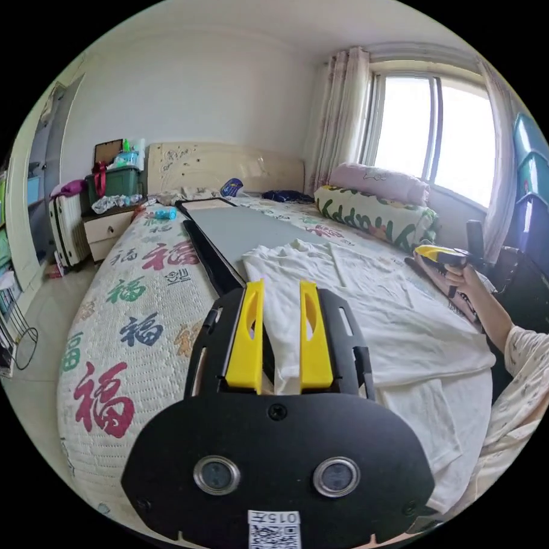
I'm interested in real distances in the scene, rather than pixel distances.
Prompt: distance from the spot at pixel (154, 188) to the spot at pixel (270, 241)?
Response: Approx. 241.6 centimetres.

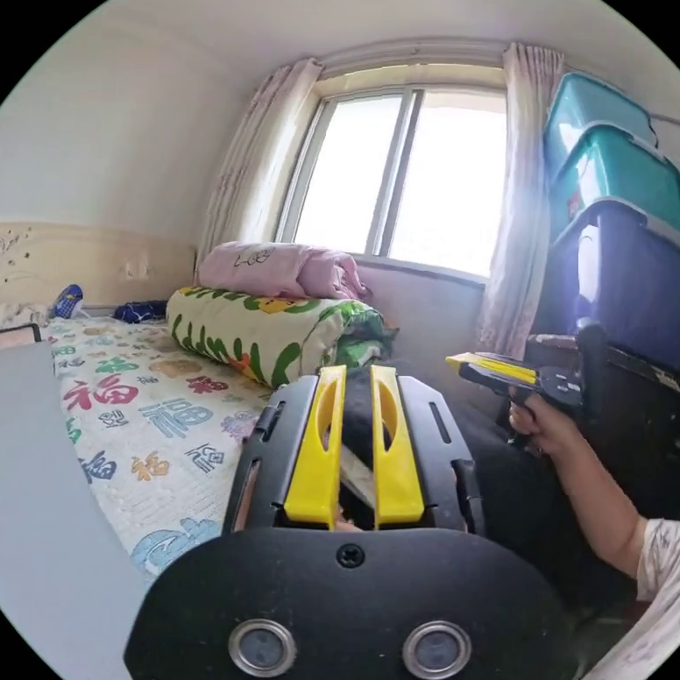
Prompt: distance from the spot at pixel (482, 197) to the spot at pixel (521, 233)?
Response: Approx. 71.2 centimetres.

